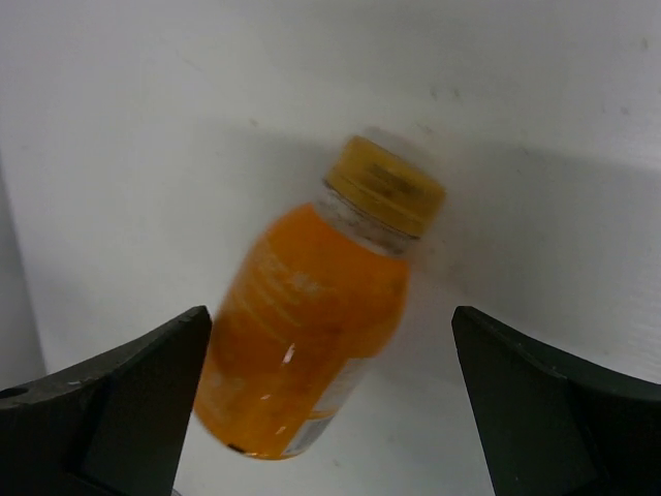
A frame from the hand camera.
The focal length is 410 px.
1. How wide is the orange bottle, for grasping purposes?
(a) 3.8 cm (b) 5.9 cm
b
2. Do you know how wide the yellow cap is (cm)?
2.1 cm
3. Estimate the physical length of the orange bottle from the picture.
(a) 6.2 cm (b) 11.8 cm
b
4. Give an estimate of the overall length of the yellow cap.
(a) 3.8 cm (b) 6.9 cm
a
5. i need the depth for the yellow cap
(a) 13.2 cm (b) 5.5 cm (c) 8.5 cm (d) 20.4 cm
a
